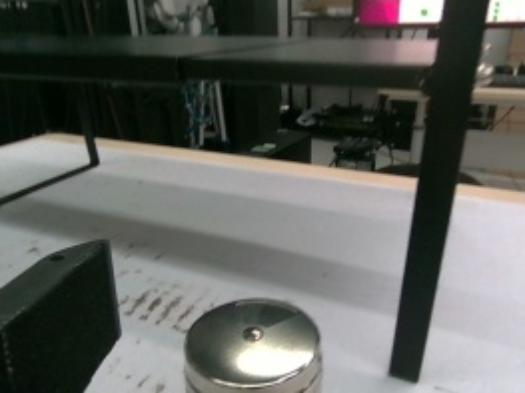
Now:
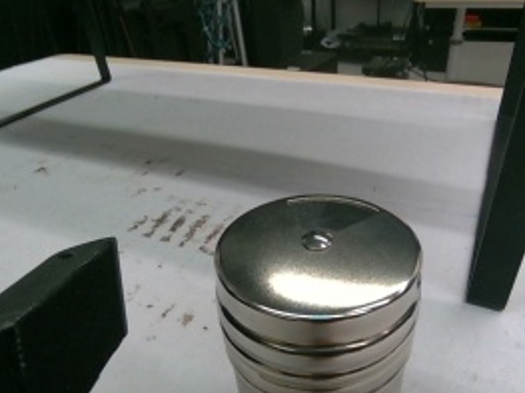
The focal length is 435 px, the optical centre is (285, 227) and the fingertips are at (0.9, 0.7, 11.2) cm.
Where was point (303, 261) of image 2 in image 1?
[243, 348]
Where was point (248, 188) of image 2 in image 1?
[217, 272]
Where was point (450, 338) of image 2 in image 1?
out of view
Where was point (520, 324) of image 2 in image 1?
out of view
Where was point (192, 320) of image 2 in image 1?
[164, 389]
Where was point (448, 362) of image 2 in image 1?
out of view
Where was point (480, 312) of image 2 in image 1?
[399, 383]
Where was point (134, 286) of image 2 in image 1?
[115, 359]
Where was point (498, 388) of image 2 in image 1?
out of view
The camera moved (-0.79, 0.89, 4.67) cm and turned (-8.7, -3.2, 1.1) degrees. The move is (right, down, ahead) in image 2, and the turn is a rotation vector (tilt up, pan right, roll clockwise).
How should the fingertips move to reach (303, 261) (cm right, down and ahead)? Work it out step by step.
In image 1: (243, 348)
Lens distortion: small
Corrected for the turn = (243, 348) rotated by (8.7, 3.2, -1.1) degrees = (270, 279)
Parallax in x = 270 - 303 = -33 px
Pixels from centre = 270 - 285 = -15 px
Depth = (focal length × move right - pixels from centre × move ahead) / parallax = (435 × (-0.79) - (-15) × 4.67) / (-33) = (-343.65 - (-70.05)) / (-33) = -273.6 / (-33) = 8.3 cm
Right of the camera = (x - centre x) × depth / focal length = (303 - 285) × 8.3 / 435 = 0.3 cm
Down from the camera = (y - centre y) × depth / focal length = (261 - 227) × 8.3 / 435 = 0.6 cm
From the fingertips = (right, down, depth) - fingertips = (0.3, 0.6, 8.3) - (0.9, 0.7, 11.2) = (-0.6, -0.1, -2.9) cm
Between the fingers? maybe
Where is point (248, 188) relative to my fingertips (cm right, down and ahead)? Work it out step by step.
In image 1: (217, 272)
Lens distortion: small
Corrected for the turn = (217, 272) rotated by (8.7, 3.2, -1.1) degrees = (242, 207)
Parallax in y = 207 - 188 = 19 px
Pixels from centre = 207 - 227 = -20 px
Depth = (focal length × move down - pixels from centre × move ahead) / parallax = (435 × 0.89 - (-20) × 4.67) / 19 = (387.15 - (-93.4)) / 19 = 480.55 / 19 = 25.3 cm
Right of the camera = (x - centre x) × depth / focal length = (248 - 285) × 25.3 / 435 = -2.2 cm
Down from the camera = (y - centre y) × depth / focal length = (188 - 227) × 25.3 / 435 = -2.3 cm
From the fingertips = (right, down, depth) - fingertips = (-2.2, -2.3, 25.3) - (0.9, 0.7, 11.2) = (-3.1, -3.0, 14.1) cm
Between the fingers? no
